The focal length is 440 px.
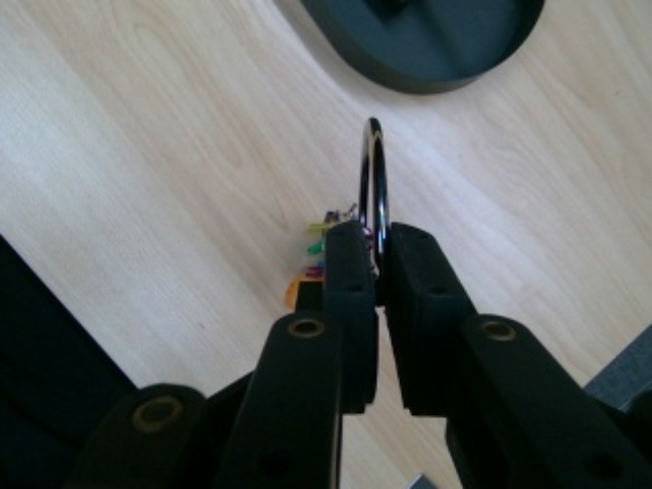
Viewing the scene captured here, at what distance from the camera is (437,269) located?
0.086 m

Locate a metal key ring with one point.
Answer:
(375, 170)

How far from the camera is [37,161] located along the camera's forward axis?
0.265 meters

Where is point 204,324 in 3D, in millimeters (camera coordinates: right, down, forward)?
(-76, 51, 282)

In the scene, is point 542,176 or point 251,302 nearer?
point 251,302

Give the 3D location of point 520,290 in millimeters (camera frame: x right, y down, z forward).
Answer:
(140, 33, 313)

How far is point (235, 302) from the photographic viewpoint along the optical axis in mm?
284

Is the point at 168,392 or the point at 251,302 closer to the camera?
the point at 168,392

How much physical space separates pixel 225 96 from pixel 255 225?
0.082 metres

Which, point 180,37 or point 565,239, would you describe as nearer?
point 180,37

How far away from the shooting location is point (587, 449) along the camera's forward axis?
0.157 ft

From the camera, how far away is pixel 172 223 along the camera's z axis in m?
0.277

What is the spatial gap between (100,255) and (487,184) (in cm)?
25.7

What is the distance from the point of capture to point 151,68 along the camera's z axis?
272 mm

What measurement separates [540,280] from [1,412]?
0.390 m

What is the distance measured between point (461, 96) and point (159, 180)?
20.7 centimetres

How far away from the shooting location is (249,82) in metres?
0.281

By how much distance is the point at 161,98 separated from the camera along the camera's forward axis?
0.274m
